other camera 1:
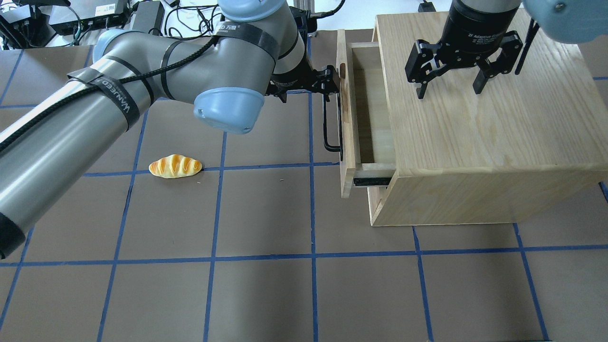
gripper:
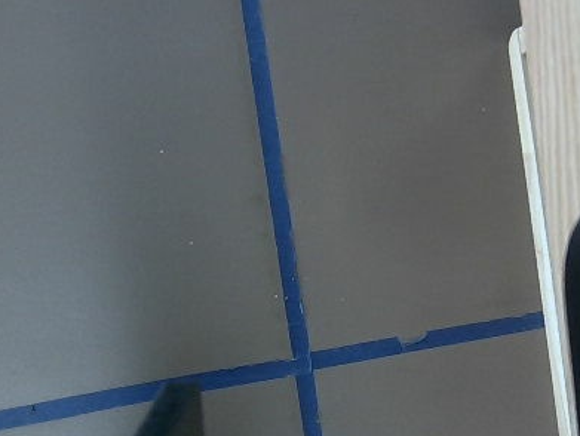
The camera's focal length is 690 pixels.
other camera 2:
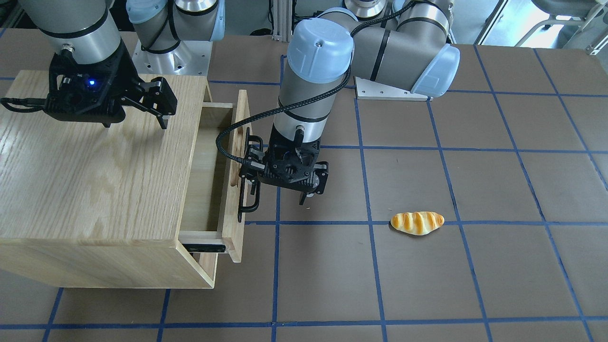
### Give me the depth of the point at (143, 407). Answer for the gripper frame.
0.364 metres

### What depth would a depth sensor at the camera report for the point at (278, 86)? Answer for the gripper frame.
0.366 metres

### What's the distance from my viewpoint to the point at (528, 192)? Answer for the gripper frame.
0.371 metres

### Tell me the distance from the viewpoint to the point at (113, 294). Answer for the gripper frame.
0.363 metres

